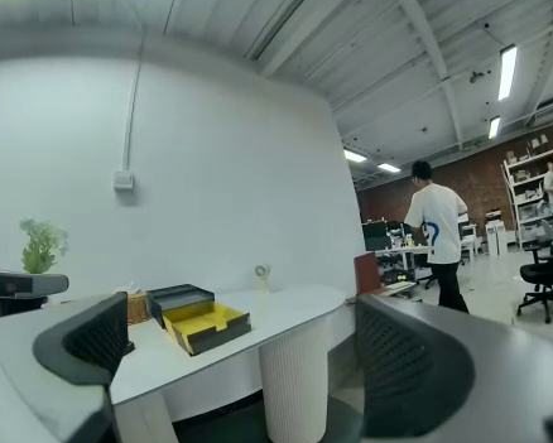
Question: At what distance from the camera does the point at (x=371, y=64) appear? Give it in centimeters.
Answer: Approximately 170 cm.

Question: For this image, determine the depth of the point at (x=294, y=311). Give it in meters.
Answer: Approximately 0.66 m.

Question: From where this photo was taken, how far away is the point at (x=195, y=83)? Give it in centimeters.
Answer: Approximately 103 cm.

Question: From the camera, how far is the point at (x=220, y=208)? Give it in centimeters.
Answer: Approximately 101 cm.

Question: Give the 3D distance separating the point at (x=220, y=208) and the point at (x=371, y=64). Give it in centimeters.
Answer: Approximately 228 cm.

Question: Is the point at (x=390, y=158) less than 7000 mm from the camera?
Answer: Yes.

